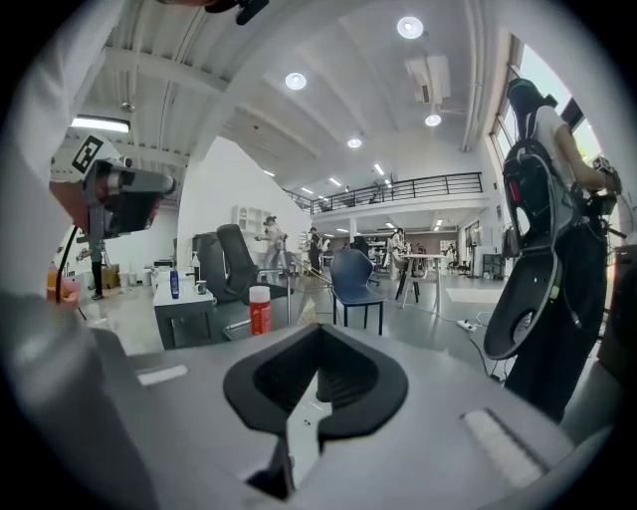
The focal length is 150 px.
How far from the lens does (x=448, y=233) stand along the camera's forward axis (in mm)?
5936

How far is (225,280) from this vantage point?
6.425 ft

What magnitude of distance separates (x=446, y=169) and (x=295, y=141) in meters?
6.428

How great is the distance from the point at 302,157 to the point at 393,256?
23.136 ft

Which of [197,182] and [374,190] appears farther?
[374,190]

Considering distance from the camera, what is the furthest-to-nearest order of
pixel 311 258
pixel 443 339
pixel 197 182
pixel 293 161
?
pixel 293 161 > pixel 311 258 > pixel 197 182 > pixel 443 339

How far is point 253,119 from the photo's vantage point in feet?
14.543

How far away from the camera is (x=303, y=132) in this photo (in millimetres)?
5489

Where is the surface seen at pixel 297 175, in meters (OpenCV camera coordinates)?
(-1.552, -4.527, 8.476)

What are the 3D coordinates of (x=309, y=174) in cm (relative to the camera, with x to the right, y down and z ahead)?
(-81.2, -450.6, 835.6)

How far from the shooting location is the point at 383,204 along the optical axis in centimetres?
563.1

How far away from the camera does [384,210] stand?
564.4 cm

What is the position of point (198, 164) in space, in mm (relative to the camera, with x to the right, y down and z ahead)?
(-2140, -1474, 1928)

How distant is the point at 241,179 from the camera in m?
3.339

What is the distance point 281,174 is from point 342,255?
8.773m

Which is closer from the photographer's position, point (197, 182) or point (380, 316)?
point (380, 316)

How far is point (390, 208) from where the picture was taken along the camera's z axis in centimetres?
548.9

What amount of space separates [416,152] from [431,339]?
6.806 metres

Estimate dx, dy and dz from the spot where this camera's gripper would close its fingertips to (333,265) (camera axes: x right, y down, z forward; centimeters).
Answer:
(11.7, 9.4, 133.3)

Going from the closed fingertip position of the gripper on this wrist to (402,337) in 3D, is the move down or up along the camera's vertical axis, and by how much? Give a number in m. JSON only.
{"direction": "down", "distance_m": 0.766}

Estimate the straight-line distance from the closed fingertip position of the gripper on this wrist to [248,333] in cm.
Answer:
156.7

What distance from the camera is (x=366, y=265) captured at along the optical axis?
149.5 centimetres

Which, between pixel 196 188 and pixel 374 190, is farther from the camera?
pixel 374 190

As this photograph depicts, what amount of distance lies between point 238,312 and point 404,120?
746.2cm

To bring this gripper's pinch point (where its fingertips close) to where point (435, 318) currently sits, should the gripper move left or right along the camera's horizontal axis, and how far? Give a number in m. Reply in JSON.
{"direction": "right", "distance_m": 1.376}

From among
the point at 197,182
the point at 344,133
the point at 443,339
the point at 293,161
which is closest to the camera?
the point at 443,339

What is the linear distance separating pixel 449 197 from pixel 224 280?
6621 mm
